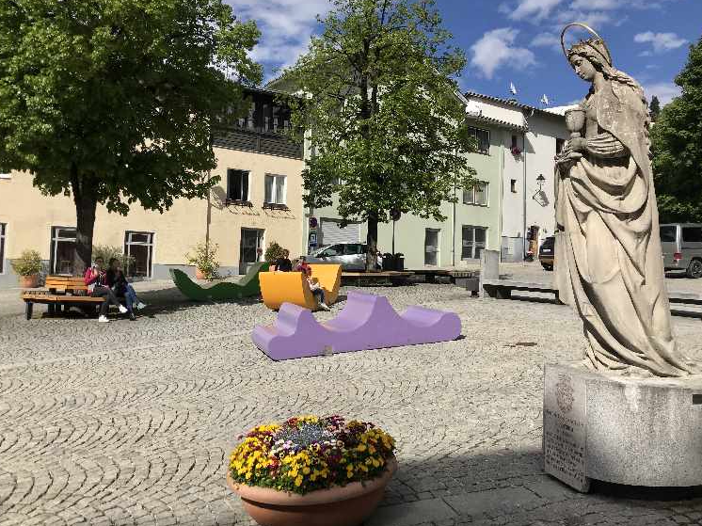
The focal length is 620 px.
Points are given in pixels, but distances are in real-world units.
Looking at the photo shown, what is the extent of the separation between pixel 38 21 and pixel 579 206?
37.7ft

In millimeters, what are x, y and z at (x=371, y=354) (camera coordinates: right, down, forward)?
(300, 1355, 9206)

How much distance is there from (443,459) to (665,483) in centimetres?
158

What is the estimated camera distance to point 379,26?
20822 mm

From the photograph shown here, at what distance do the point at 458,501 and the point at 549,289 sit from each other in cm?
1107

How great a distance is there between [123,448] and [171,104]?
36.6 feet

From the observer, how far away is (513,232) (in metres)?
39.0

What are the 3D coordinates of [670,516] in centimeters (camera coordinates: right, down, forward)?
(194, 153, 378)

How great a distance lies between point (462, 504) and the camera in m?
3.98

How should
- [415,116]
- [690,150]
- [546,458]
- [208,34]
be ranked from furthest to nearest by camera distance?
[690,150] → [415,116] → [208,34] → [546,458]

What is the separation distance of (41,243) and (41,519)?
22.5 meters

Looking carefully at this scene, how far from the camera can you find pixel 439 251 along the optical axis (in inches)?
1399

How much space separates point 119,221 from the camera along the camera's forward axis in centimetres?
2555

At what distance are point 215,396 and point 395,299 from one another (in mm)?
9848

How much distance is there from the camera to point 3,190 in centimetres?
2302

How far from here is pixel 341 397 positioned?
6.84 m

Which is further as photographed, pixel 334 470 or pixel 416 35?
pixel 416 35

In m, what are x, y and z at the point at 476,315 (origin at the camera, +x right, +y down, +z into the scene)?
(2.65, 1.11, 13.06)

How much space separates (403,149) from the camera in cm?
2030

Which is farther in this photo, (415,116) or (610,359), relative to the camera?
(415,116)

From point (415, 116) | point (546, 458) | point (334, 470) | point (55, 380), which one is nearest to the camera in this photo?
point (334, 470)

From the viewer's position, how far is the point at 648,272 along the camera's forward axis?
4.20 m

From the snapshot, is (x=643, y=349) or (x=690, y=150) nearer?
(x=643, y=349)
